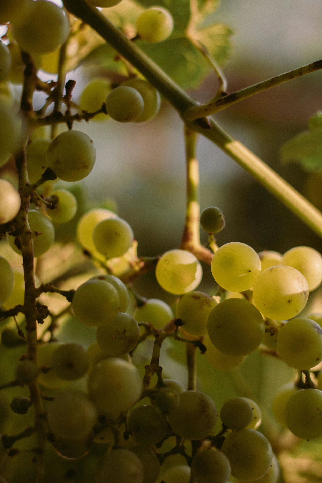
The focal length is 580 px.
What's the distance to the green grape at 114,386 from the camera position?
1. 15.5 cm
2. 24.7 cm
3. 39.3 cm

1

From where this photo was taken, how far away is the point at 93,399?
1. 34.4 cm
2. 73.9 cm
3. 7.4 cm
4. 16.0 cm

4

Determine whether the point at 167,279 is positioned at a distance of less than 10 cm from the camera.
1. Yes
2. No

2

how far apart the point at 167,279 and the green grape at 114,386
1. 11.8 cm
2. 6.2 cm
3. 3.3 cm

2

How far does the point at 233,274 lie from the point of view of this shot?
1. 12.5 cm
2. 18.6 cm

2

